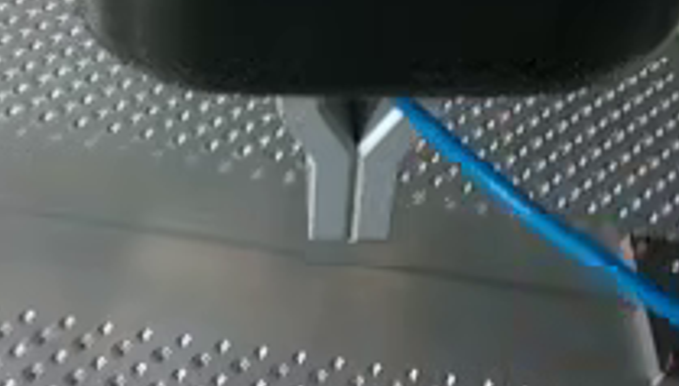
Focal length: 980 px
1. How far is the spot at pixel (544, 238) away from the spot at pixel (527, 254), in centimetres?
Around 1.9 centimetres, point to point.
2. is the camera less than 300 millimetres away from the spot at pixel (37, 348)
no
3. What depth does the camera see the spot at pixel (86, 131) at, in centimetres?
Around 57.7 centimetres.
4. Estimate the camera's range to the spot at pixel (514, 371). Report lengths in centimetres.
That's 53.5 centimetres.
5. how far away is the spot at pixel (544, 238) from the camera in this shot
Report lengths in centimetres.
It's roughly 60.3 centimetres from the lens.
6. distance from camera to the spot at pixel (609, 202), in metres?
0.634 metres or so.
